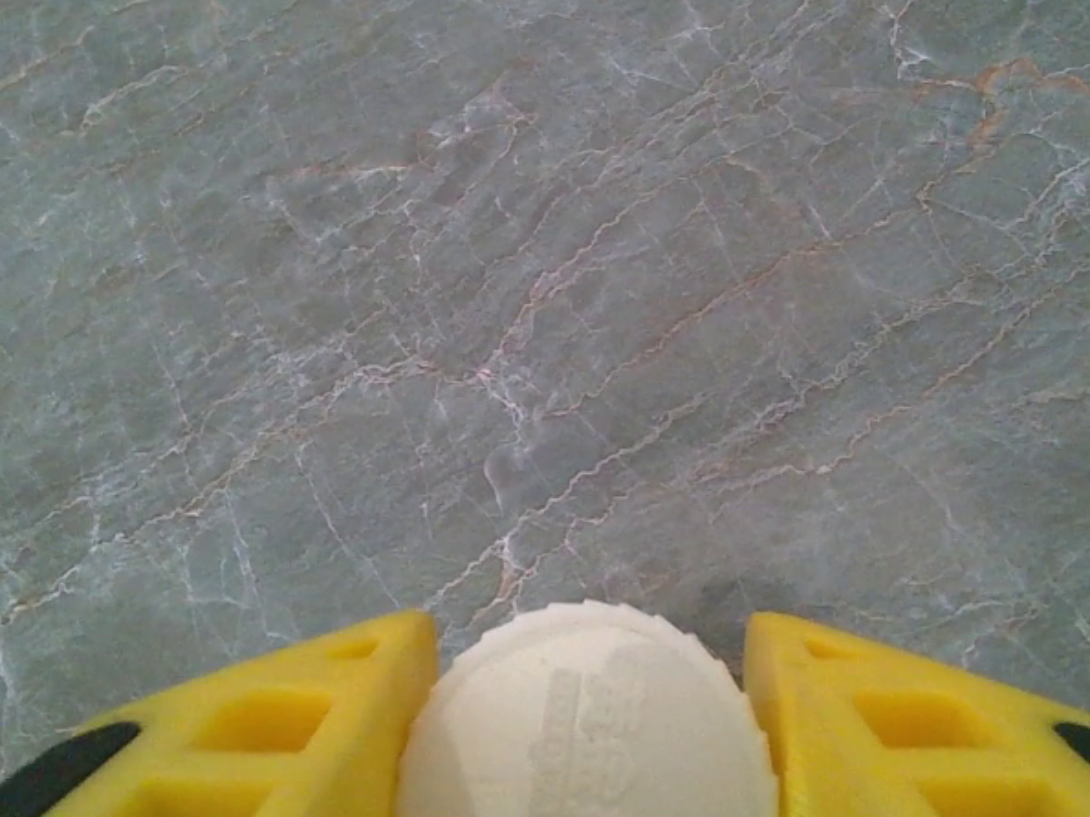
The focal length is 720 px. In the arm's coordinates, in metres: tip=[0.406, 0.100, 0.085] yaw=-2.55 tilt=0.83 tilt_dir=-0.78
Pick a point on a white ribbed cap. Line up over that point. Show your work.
White ribbed cap: pixel (585, 744)
Going straight down, the gripper lands at: (594, 648)
Offset right in the image ≈ 0.003 m
Offset up in the image ≈ -0.009 m
Image right, in the arm's axes = (cos(yaw), sin(yaw)) = (cos(-2.55), sin(-2.55)) = (-0.830, -0.558)
Image up, in the arm's axes = (-sin(yaw), cos(yaw)) = (0.558, -0.830)
Move = offset right · image right + offset up · image up = 0.003 · (-0.830, -0.558) + (-0.009) · (0.558, -0.830) = (-0.008, 0.006) m
New position = tip + move = (0.406, 0.100) + (-0.008, 0.006) = (0.398, 0.106) m
Length of the move = √((-0.008)² + 0.006²) = 0.010 m
Lined up to begin with (within 0.02 m)? 0.010 < 0.02, so yes
